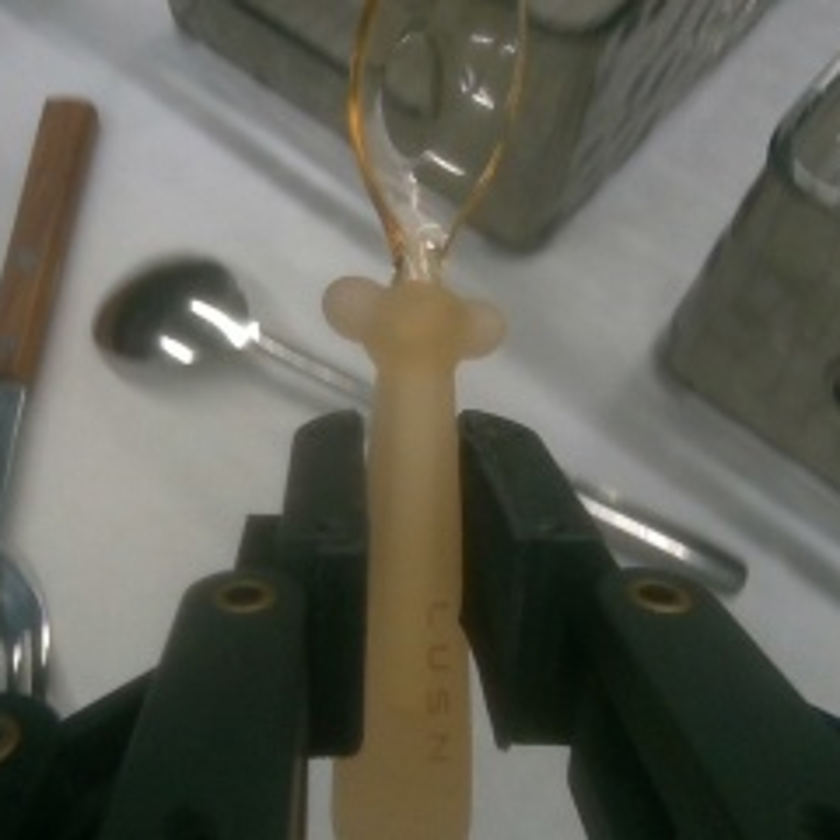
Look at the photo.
As far as I can tell, the spoon at (176, 320) is 21 centimeters from the camera.
Between the spoon at (176, 320) and the wooden handle at (68, 124), the distance is 8 centimeters.
